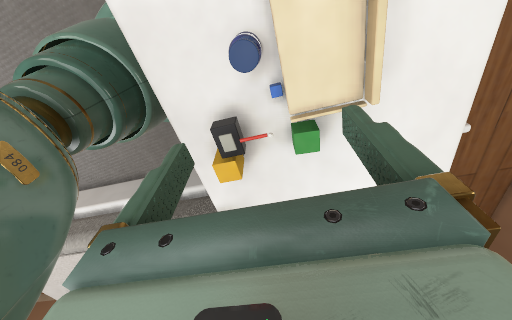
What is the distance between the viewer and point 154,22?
350mm

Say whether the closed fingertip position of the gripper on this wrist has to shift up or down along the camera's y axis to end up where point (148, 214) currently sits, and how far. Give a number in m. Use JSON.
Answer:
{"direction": "down", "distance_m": 0.042}

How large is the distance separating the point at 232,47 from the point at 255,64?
39 millimetres

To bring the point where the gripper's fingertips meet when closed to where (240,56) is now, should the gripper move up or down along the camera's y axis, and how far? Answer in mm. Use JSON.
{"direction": "up", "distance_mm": 133}

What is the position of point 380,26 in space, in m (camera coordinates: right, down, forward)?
(0.165, -0.177, 0.281)

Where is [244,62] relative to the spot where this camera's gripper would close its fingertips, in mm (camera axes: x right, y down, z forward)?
(-21, -126, 157)

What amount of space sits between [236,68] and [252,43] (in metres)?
0.041

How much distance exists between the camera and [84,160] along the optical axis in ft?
4.565

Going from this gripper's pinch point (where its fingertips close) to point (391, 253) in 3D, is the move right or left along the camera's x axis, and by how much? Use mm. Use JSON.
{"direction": "right", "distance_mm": 26}

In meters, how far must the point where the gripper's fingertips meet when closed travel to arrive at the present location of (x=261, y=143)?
0.330

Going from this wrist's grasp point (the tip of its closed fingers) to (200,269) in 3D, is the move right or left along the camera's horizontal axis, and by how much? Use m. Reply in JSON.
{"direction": "left", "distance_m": 0.018}

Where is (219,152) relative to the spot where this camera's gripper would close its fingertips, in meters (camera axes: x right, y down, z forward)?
(-0.077, 0.001, 0.275)

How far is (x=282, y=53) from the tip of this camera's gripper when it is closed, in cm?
23.6

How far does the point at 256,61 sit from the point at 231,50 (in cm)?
3.8

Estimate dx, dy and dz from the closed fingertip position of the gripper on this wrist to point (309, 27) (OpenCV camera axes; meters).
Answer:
(0.074, -0.178, 0.158)

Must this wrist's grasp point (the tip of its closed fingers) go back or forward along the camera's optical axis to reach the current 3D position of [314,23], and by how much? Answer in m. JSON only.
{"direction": "forward", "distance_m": 0.155}

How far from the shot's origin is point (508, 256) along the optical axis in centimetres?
159.5

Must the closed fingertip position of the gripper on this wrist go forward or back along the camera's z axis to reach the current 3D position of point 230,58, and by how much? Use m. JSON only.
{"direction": "forward", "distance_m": 0.155}

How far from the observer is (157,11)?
0.341 meters

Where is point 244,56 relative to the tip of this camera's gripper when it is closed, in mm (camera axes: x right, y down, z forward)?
(-21, -133, 153)
